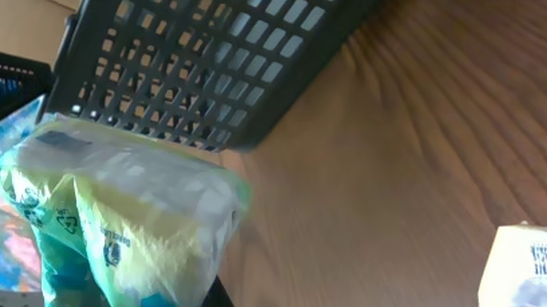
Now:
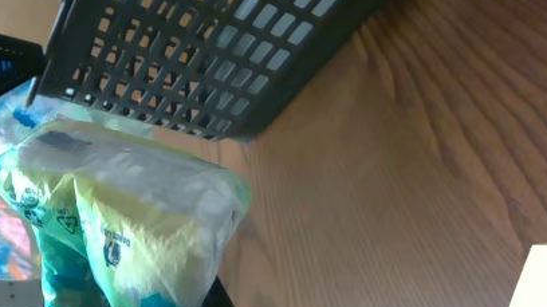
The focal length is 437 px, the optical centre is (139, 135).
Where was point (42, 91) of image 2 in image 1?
[50, 109]
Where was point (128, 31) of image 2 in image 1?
[129, 50]
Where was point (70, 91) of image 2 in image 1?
[76, 108]
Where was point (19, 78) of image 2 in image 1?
[27, 97]
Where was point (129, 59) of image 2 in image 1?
[131, 77]
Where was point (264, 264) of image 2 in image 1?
[267, 268]
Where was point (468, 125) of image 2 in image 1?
[446, 124]
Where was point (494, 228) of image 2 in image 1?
[471, 217]
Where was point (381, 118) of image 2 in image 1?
[369, 123]
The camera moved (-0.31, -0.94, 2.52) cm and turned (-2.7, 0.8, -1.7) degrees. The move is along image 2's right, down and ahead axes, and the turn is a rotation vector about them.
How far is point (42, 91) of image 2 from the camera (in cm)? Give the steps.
Same point in image 1: (50, 109)
Lens distortion: small
Corrected for the turn = (50, 109) rotated by (2.7, -0.8, 1.7) degrees = (44, 85)
Parallax in y = 85 - 91 = -6 px, too small to triangulate
Depth by eye: about 47.2 cm
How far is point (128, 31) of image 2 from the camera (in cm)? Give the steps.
Same point in image 1: (129, 50)
Lens distortion: small
Corrected for the turn = (129, 50) rotated by (2.7, -0.8, 1.7) degrees = (126, 28)
Parallax in y = 28 - 31 = -3 px, too small to triangulate
Depth by eye: about 43.4 cm
